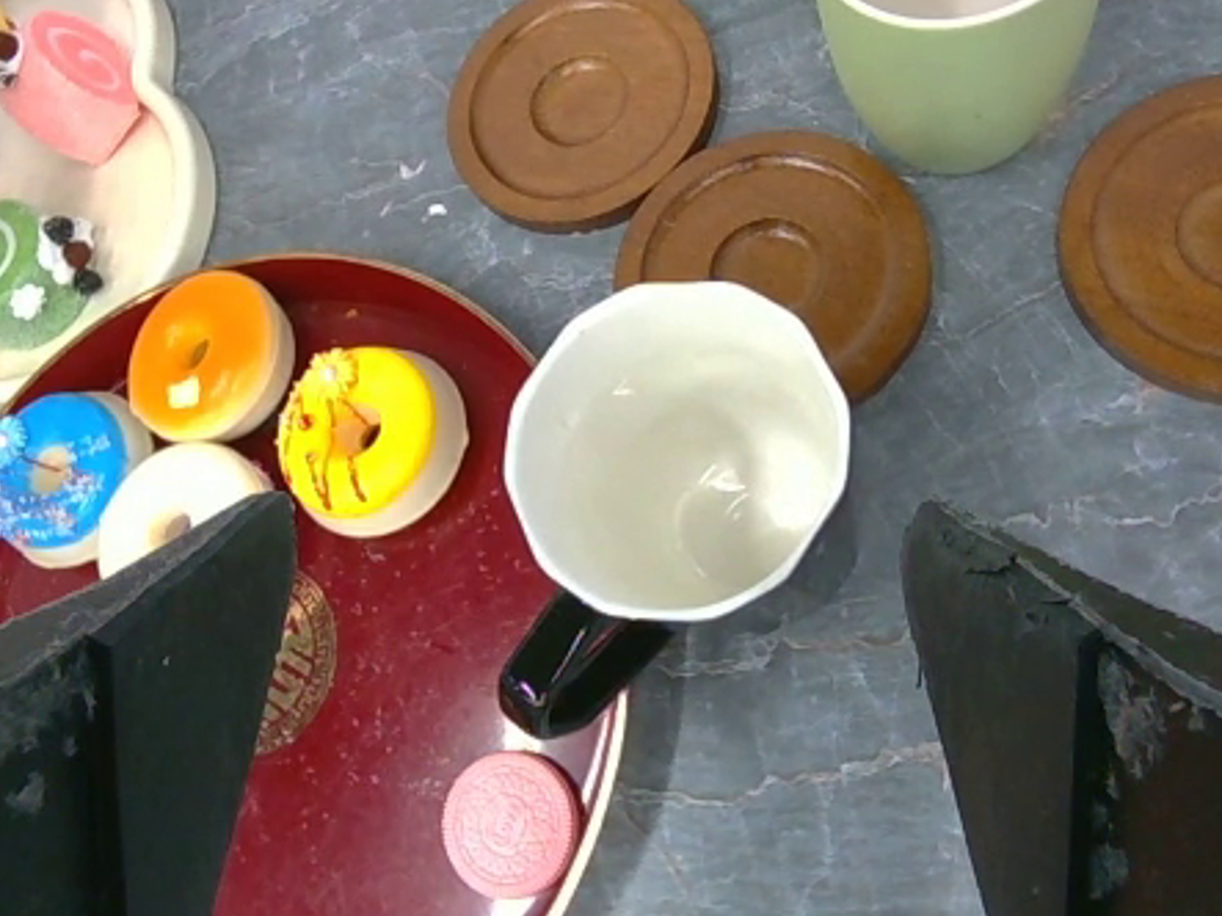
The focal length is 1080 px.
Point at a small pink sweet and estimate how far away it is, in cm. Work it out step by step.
Position in the image: (511, 820)
Opposite edges: (511, 754), (511, 898)
Size in pixels = 898 − 754 = 144 px
Actual size ≈ 4.3 cm
Distance = focal length × actual size ÷ size in pixels = 1080 × 4.3 ÷ 144 = 32.2 cm
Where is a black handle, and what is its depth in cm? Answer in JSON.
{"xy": [577, 655], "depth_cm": 26.5}
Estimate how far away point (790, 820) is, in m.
0.327
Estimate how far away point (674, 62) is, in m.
0.411
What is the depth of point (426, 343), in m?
0.407
